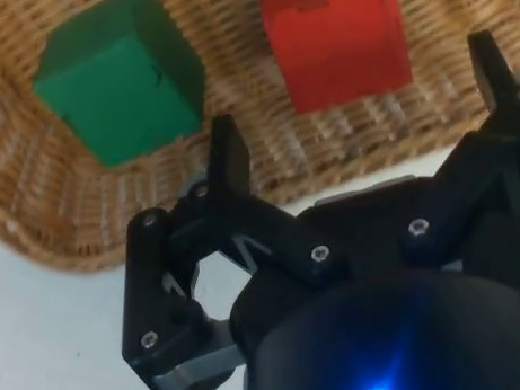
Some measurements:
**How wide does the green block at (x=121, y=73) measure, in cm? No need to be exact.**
Approx. 6 cm

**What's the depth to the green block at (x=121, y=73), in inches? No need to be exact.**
Approx. 10 in

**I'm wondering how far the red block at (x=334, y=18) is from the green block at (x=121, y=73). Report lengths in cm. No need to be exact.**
Approx. 8 cm

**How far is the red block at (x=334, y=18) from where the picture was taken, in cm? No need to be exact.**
Approx. 26 cm

